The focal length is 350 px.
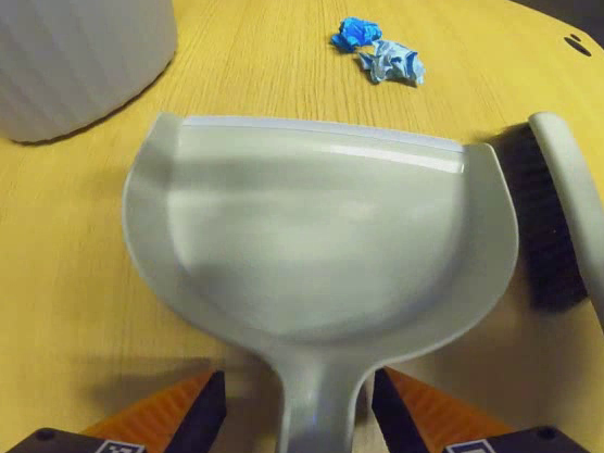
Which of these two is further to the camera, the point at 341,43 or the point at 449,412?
the point at 341,43

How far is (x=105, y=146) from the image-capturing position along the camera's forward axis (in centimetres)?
21.1

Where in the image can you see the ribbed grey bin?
(46, 1)

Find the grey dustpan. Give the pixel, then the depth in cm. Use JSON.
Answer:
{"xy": [317, 228], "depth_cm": 18.3}

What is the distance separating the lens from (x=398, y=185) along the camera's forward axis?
0.192m

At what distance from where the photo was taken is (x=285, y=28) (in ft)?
0.883

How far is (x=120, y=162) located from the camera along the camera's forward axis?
0.670ft

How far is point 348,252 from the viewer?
0.585 ft

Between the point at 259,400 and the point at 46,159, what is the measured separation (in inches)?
9.52

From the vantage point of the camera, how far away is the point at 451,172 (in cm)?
19.6

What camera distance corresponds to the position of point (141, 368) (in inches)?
5.95

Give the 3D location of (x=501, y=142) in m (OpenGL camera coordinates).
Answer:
(0.145, 0.073, -0.218)

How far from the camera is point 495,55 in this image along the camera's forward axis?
0.277 metres

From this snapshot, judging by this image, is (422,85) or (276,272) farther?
(422,85)

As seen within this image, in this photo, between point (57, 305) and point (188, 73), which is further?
point (188, 73)

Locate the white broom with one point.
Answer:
[594,228]

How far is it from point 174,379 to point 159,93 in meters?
0.224

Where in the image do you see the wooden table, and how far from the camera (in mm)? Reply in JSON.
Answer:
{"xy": [13, 273], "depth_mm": 170}

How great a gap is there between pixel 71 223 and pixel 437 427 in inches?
8.97

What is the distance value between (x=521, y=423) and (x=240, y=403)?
0.163 m

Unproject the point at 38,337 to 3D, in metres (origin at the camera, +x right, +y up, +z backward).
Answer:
(-0.158, -0.071, -0.153)
